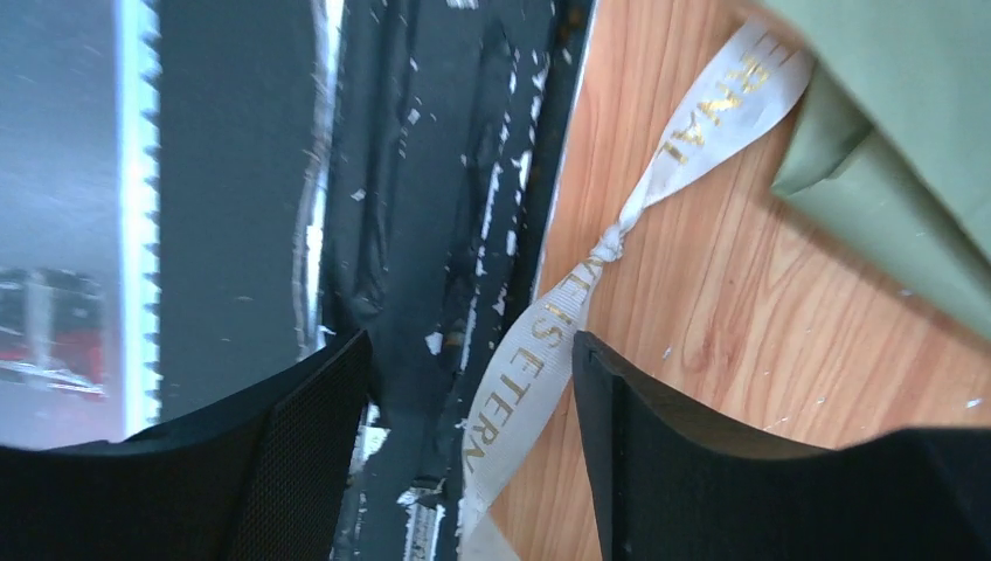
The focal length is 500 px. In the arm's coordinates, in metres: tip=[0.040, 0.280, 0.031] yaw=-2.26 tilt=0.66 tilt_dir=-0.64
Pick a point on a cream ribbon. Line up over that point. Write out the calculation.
Cream ribbon: at (748, 88)
Where the gripper would land: (475, 325)
Gap right in the image ~ 0.078 m
Gap up in the image ~ 0.073 m
Image right, in the arm's axes = (cos(yaw), sin(yaw)) = (cos(-2.26), sin(-2.26)) = (-0.636, -0.772)
Image up, in the arm's axes = (-sin(yaw), cos(yaw)) = (0.772, -0.636)
Move = gap right * image right + gap up * image up = 0.078 * (-0.636, -0.772) + 0.073 * (0.772, -0.636) = (0.007, -0.107) m
Goal = tip + move = (0.040, 0.280) + (0.007, -0.107) = (0.047, 0.173) m
Distance to move = sqrt(0.007**2 + (-0.107)**2) = 0.107 m
Lined up to begin with (within 0.02 m)? 0.107 >= 0.02, so no
